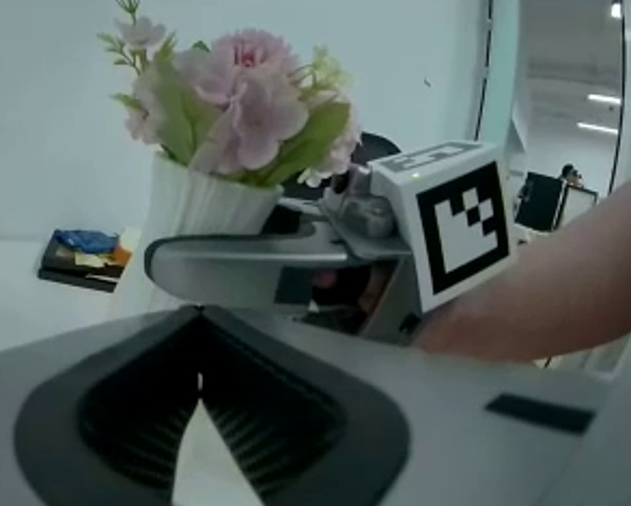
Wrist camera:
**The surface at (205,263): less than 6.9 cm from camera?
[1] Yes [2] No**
[2] No

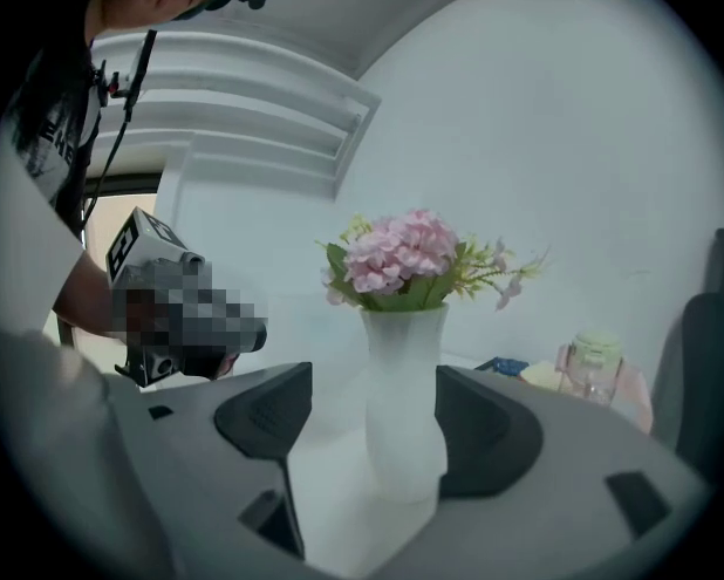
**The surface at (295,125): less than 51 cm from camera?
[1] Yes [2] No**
[2] No

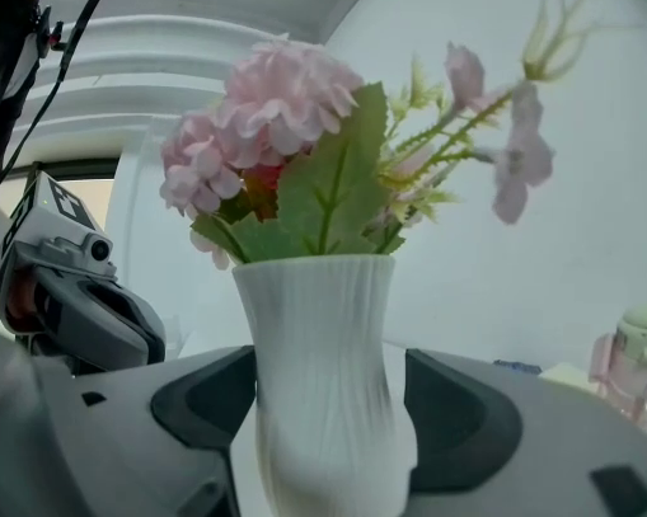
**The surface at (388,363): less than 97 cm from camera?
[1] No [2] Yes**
[2] Yes

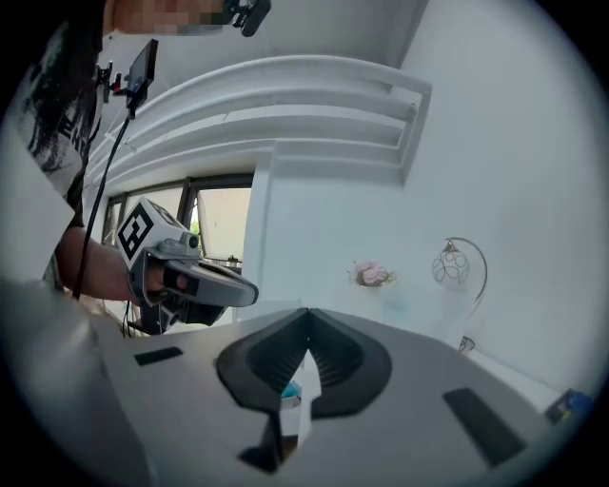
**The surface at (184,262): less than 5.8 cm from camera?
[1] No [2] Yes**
[1] No

